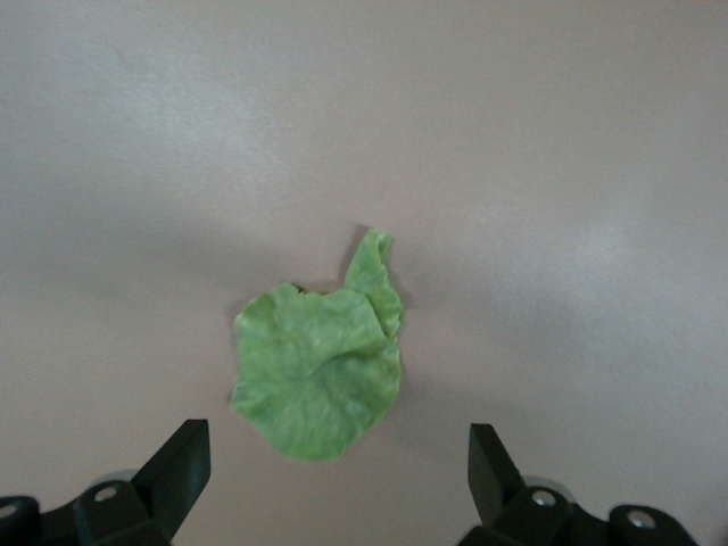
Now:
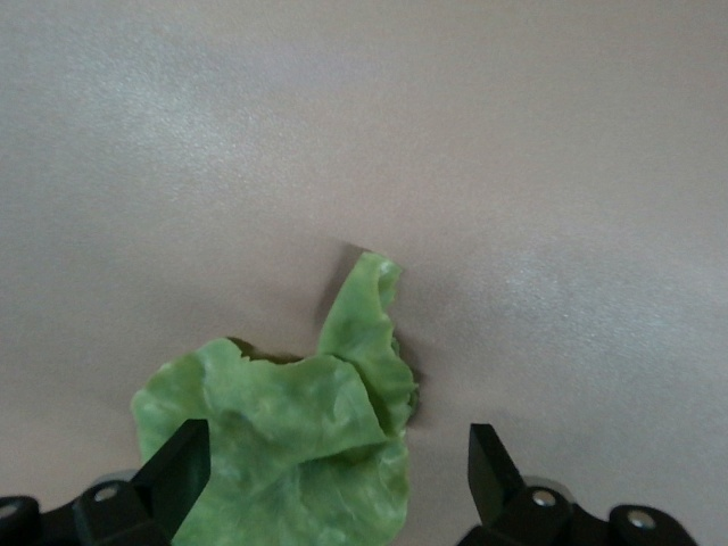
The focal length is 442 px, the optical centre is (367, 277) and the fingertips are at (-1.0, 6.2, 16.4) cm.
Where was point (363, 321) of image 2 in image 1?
[370, 269]
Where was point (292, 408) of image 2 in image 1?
[330, 322]
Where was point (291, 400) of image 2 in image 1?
[329, 317]
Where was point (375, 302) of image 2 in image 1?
[377, 258]
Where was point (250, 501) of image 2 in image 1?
[305, 381]
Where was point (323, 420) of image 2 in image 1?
[348, 328]
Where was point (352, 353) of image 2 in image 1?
[363, 287]
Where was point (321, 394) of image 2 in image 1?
[346, 312]
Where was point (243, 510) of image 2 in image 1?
[300, 387]
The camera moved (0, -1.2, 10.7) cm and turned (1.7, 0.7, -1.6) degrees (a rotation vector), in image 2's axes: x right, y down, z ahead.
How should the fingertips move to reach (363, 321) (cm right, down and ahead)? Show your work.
Same point in image 1: (370, 269)
Lens distortion: small
With the camera's turn undone = (370, 269) rotated by (-1.7, -0.7, 1.6) degrees = (365, 282)
Disparity in y = 282 - 321 = -39 px
Pixels from centre = 282 - 277 = 5 px
Depth = (focal length * move down - pixels from centre * move ahead) / disparity = (442 * (-1.2) - 5 * 10.7) / (-39) = (-530.4 - 53.5) / (-39) = -583.9 / (-39) = 15.0 cm
Right of the camera = (x - centre x) * depth / focal length = (363 - 367) * 15.0 / 442 = -0.1 cm
Down from the camera = (y - centre y) * depth / focal length = (321 - 277) * 15.0 / 442 = 1.5 cm
Offset = (right, down, depth) - fingertips = (-0.1, 1.5, 15.0) - (-1.0, 6.2, 16.4) = (0.9, -4.7, -1.4) cm
Between the fingers? no
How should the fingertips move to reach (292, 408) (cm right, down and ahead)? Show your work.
Same point in image 1: (330, 322)
Lens distortion: small
With the camera's turn undone = (330, 322) rotated by (-1.7, -0.7, 1.6) degrees = (323, 334)
Disparity in y = 334 - 408 = -74 px
Pixels from centre = 334 - 277 = 57 px
Depth = (focal length * move down - pixels from centre * move ahead) / disparity = (442 * (-1.2) - 57 * 10.7) / (-74) = (-530.4 - 609.9) / (-74) = -1140.3 / (-74) = 15.4 cm
Right of the camera = (x - centre x) * depth / focal length = (292 - 367) * 15.4 / 442 = -2.6 cm
Down from the camera = (y - centre y) * depth / focal length = (408 - 277) * 15.4 / 442 = 4.6 cm
Offset = (right, down, depth) - fingertips = (-2.6, 4.6, 15.4) - (-1.0, 6.2, 16.4) = (-1.6, -1.6, -1.0) cm
Between the fingers? maybe
